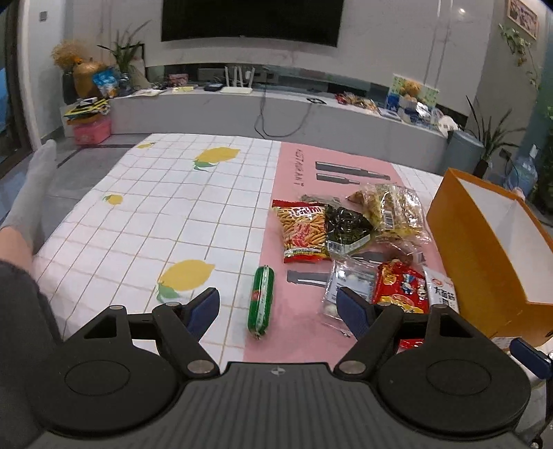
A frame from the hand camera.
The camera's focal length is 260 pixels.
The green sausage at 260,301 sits 257 millimetres from the camera.
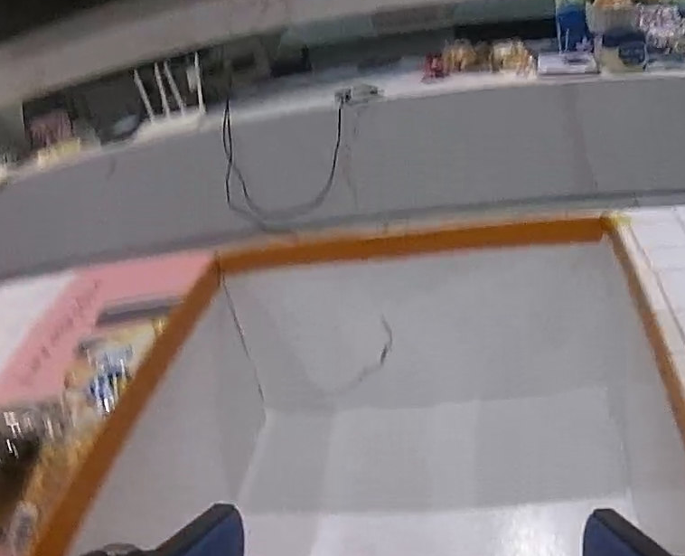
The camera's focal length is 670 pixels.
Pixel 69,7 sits 1687 millimetres from the camera.
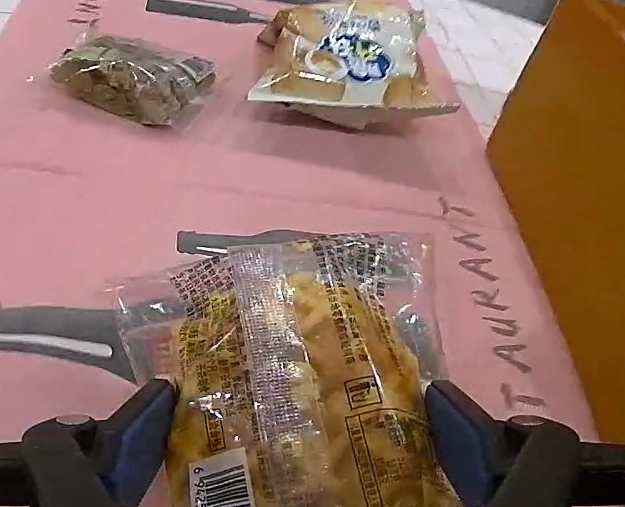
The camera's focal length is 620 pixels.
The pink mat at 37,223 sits 227 millimetres from the camera.
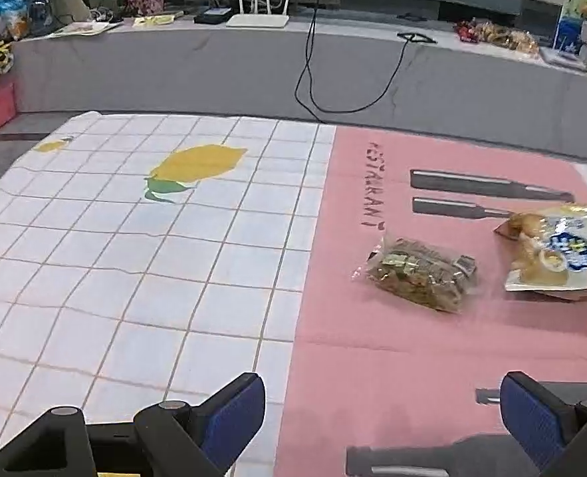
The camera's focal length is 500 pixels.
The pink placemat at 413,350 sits 298 millimetres from the camera.
